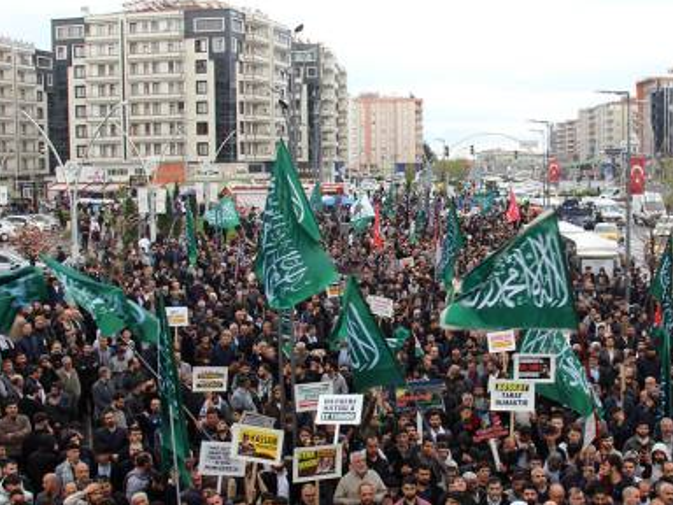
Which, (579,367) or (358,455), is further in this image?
(579,367)

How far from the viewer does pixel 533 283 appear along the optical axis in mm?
12063

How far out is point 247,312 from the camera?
892 inches

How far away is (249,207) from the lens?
209 feet

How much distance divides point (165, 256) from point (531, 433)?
22.4m

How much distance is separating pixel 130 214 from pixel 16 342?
32.5 metres

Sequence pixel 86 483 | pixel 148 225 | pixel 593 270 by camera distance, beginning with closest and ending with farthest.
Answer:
pixel 86 483
pixel 593 270
pixel 148 225

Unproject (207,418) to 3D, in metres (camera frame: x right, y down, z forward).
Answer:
(-1.45, 1.87, 13.14)

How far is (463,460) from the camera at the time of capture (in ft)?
40.2

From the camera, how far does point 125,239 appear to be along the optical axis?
38.9 metres

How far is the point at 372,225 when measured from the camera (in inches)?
1517

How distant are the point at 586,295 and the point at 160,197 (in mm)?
41473

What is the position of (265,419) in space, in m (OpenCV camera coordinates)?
(-0.70, 1.66, 11.45)

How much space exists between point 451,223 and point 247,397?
12.8 metres

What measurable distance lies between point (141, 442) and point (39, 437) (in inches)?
45.9

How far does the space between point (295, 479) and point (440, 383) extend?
352 centimetres

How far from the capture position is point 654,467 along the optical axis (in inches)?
440

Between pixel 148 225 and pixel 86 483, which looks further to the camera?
pixel 148 225

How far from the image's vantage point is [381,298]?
19.3m

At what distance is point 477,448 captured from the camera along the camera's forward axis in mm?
12363

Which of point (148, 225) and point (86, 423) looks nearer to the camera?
point (86, 423)

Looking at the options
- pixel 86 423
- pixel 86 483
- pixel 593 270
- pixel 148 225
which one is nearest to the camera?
pixel 86 483

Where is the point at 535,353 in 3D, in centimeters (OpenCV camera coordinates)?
(237, 121, 1361)
